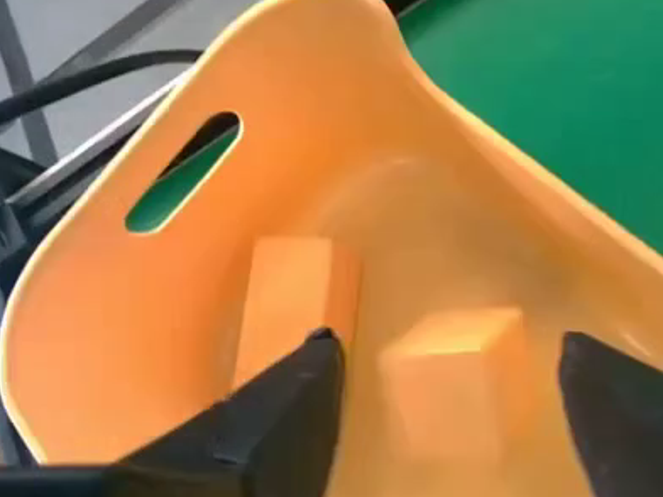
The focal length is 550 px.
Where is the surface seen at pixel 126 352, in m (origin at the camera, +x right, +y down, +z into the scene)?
(-0.065, 0.034, 0.185)

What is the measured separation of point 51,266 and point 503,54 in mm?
172

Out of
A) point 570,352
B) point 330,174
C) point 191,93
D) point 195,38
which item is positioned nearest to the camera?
point 570,352

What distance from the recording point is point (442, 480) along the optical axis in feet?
0.59

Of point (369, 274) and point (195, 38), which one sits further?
point (195, 38)

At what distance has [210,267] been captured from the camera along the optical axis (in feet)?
0.65

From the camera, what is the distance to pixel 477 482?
0.18m

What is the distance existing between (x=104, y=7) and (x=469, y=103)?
1594mm

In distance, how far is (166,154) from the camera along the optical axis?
166 mm

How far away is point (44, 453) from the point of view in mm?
149

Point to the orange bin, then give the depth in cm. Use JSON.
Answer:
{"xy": [350, 51], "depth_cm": 15.6}

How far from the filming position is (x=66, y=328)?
0.17m

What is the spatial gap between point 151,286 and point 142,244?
0.054ft

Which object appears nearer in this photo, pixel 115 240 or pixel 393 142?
pixel 115 240

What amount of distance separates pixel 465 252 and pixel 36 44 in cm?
173.5

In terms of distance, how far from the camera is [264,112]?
17.5 cm

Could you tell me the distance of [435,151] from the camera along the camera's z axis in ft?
0.64

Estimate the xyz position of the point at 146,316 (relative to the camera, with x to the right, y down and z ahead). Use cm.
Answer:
(-6.0, 2.3, 19.0)
